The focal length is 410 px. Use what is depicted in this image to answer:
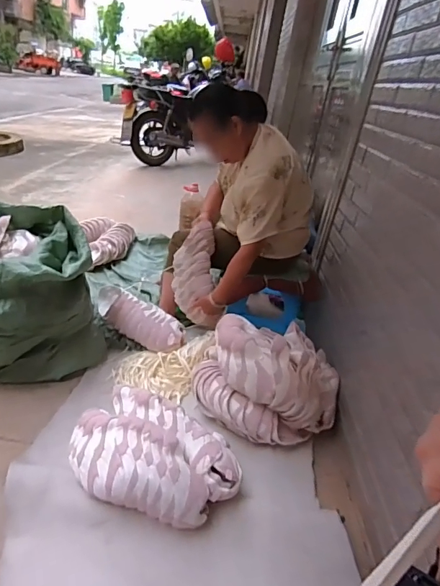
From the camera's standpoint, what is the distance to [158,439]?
1.000m

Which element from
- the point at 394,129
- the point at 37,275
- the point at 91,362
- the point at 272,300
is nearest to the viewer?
the point at 37,275

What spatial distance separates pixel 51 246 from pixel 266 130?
822mm

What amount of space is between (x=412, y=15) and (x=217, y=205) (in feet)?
2.794

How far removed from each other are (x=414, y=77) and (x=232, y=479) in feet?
3.973

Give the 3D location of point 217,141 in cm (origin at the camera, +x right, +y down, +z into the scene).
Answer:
(-1.5, -49.7, 135.3)

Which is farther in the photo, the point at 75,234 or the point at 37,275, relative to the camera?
the point at 75,234

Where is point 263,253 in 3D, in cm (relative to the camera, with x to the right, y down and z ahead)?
(14.9, -14.6, 152.4)

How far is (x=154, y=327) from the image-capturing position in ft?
5.037

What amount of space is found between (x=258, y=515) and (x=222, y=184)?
3.775 ft

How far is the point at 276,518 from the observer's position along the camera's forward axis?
104.7 cm

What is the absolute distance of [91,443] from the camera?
103.2cm

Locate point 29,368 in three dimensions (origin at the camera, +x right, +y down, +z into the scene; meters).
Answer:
(-0.657, 0.258, 1.376)

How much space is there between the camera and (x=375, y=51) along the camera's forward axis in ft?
5.302

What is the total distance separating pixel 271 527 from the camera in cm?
102.1

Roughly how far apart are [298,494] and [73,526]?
0.579 meters

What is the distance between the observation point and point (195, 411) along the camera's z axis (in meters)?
1.334

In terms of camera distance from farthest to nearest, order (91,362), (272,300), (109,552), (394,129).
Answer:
1. (272,300)
2. (91,362)
3. (394,129)
4. (109,552)

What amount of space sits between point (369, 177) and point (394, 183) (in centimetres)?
23.4

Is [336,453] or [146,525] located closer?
[146,525]

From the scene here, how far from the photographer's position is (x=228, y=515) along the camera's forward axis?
3.346ft

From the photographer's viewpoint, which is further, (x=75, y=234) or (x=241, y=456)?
(x=75, y=234)

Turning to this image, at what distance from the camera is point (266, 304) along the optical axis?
6.949ft
